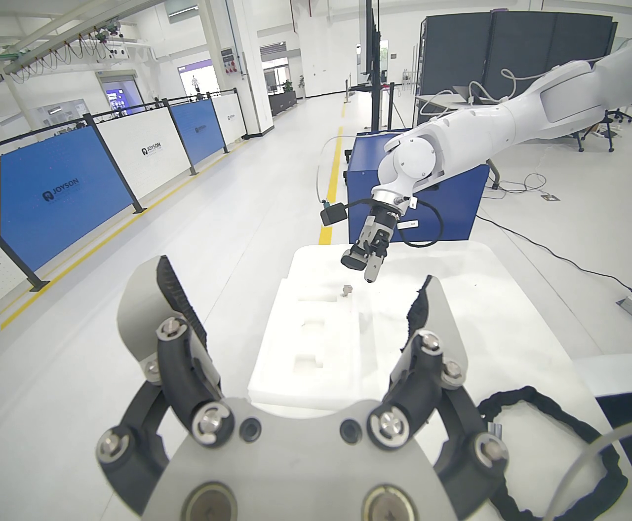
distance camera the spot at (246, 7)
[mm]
4641 mm, roughly.

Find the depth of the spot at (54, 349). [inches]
Looks like 55.1 in.

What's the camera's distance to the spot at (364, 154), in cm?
It's 87.5 cm away.

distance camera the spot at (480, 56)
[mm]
That's 2904 mm.

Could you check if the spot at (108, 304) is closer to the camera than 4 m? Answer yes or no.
Yes

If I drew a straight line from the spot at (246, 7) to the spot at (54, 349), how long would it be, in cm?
It comes to 685.4 cm.

